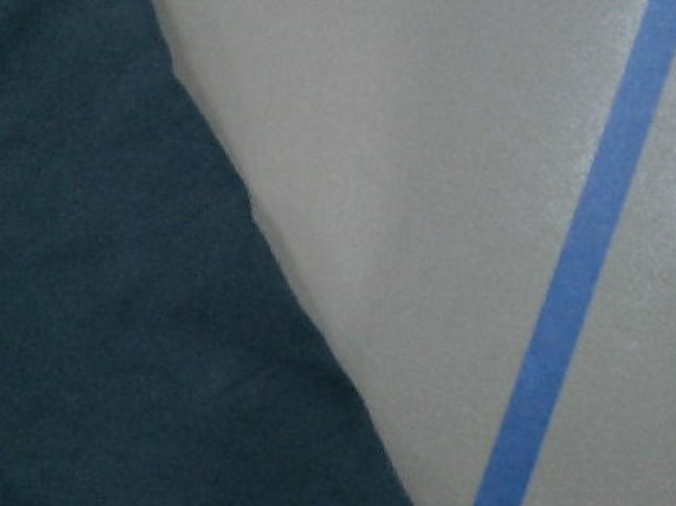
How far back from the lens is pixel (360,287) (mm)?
180

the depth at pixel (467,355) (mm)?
172

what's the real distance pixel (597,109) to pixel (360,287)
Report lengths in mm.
73

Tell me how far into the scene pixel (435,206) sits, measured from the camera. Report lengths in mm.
182

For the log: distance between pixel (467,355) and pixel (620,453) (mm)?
40

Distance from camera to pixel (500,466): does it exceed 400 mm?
nope

